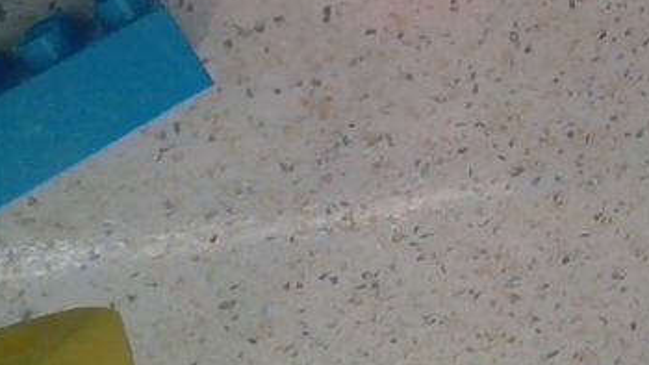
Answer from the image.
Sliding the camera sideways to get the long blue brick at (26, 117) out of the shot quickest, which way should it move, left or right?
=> right
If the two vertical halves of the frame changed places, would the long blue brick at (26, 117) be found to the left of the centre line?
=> no
